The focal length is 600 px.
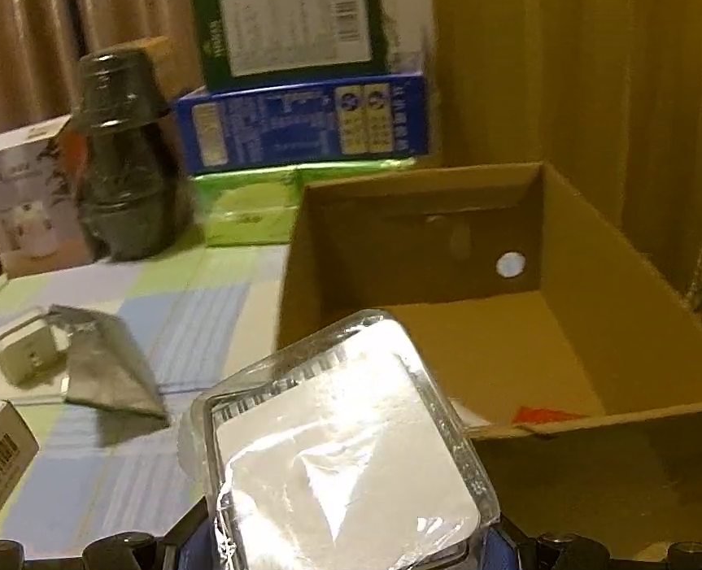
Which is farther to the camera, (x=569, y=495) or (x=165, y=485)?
(x=165, y=485)

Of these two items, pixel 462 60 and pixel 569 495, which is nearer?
pixel 569 495

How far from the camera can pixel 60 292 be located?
2.192 feet

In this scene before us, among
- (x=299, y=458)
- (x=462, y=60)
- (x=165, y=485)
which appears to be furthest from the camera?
(x=462, y=60)

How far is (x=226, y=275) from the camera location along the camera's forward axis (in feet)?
2.146

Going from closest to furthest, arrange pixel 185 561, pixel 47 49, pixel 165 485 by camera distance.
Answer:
pixel 185 561 → pixel 165 485 → pixel 47 49

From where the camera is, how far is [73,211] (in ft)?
2.262

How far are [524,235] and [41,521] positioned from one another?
451 millimetres

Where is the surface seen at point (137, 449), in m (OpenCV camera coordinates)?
(-0.159, 0.119, 0.422)

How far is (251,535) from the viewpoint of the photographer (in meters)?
0.114

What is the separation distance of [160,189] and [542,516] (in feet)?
1.908

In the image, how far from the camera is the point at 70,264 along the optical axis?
72.3 cm

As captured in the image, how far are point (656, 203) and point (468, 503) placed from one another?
0.948 meters

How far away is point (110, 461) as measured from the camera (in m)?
0.411

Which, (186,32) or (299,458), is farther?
(186,32)

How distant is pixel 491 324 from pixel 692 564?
447mm

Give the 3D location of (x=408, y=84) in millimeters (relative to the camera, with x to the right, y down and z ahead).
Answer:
(58, -206, 600)

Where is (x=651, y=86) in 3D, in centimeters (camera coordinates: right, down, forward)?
(45.6, -31.6, 82.2)

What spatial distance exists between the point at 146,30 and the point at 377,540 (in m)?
1.671

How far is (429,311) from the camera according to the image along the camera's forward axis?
0.541 meters

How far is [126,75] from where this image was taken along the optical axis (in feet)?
2.013

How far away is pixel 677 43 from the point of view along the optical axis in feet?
2.593

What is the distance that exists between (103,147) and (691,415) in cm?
64.3
